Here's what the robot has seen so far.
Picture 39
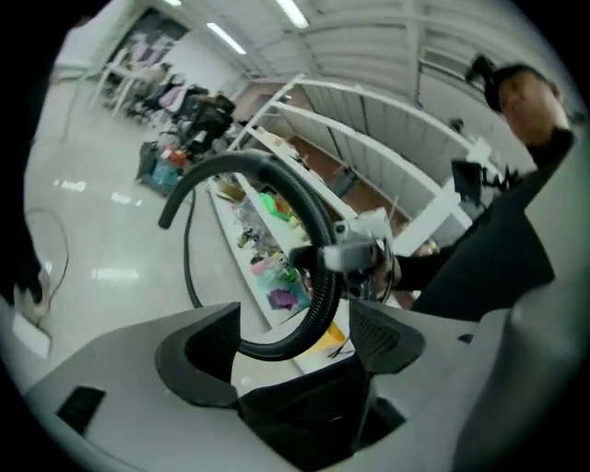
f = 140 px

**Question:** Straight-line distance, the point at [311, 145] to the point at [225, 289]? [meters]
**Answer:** Approx. 1.951 metres.

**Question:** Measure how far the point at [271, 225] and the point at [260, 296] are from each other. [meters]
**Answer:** Approx. 0.553 metres.

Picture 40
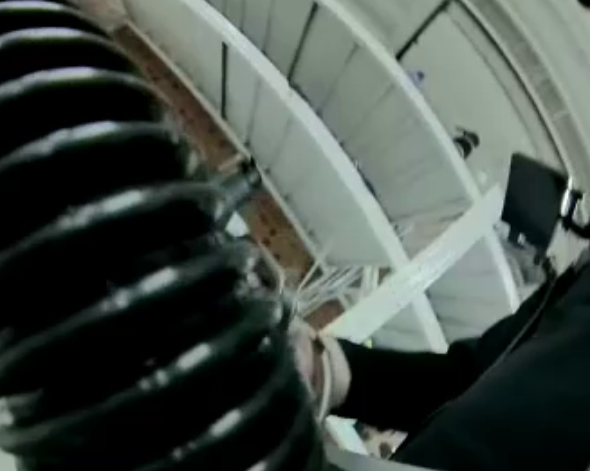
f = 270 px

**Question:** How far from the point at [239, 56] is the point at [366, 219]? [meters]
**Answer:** Approx. 0.689 metres.

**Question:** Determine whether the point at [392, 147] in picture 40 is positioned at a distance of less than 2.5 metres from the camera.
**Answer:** Yes.

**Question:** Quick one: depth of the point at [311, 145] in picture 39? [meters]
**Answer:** Approx. 1.707 metres.

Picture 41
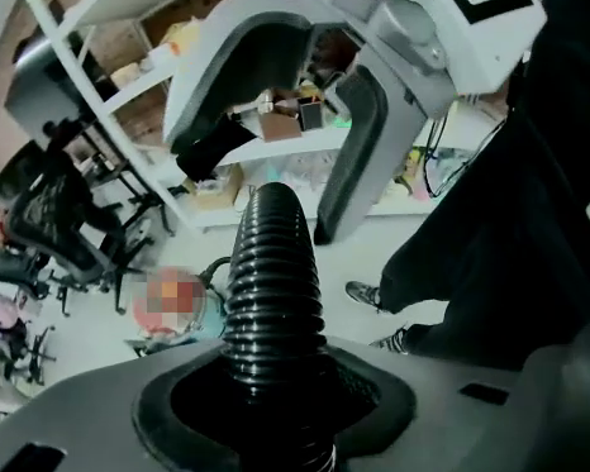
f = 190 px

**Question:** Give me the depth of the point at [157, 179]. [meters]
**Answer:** Approx. 0.887 metres.

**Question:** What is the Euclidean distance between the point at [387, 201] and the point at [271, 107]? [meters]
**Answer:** Approx. 0.774 metres.

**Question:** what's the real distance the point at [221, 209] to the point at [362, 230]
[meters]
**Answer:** Approx. 0.912 metres.

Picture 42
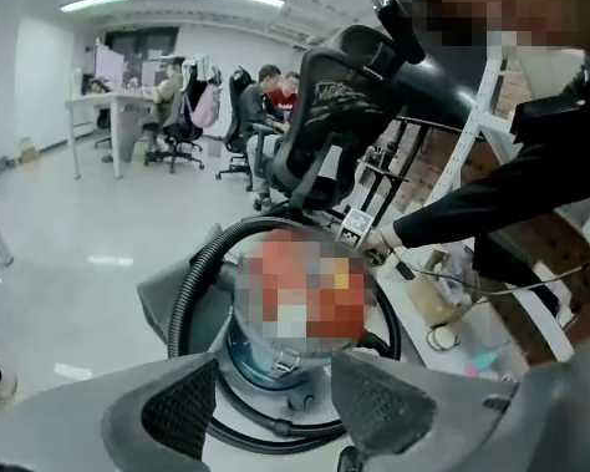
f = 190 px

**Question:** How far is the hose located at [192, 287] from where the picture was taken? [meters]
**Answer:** Approx. 0.289 metres.

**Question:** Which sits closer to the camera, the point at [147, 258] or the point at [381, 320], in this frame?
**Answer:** The point at [147, 258].

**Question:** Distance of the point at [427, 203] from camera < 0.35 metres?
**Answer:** No.

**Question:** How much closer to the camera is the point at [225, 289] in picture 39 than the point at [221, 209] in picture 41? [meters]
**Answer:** 0.211 metres.

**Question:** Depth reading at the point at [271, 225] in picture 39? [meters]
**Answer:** Approx. 1.000 metres.

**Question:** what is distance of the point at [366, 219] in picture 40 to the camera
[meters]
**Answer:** Approx. 0.910 metres.

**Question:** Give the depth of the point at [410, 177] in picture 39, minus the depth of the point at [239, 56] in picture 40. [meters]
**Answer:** -0.264 metres.

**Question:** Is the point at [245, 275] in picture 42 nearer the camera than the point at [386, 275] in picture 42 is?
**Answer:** Yes.

